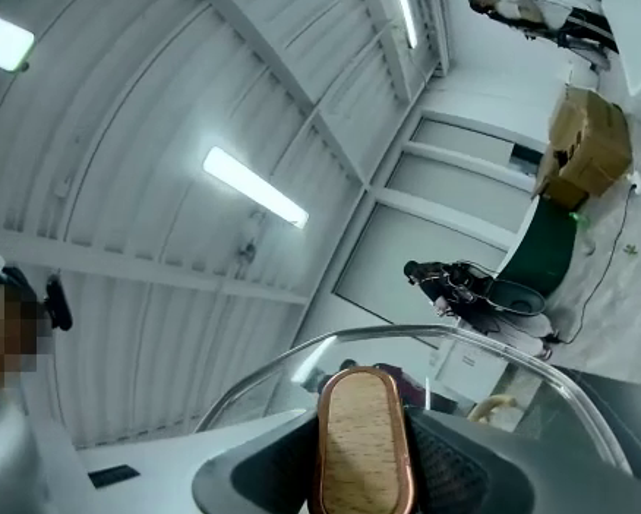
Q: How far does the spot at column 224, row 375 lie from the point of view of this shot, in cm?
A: ~254.3 cm
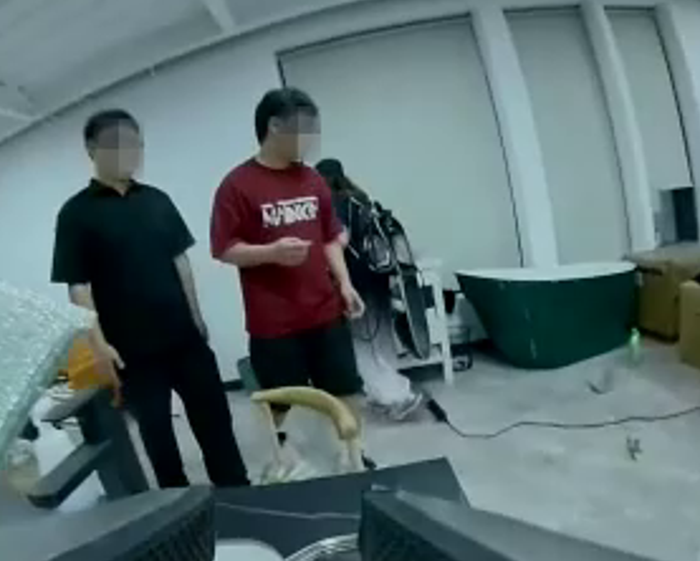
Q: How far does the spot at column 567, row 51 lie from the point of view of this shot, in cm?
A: ~277.3 cm
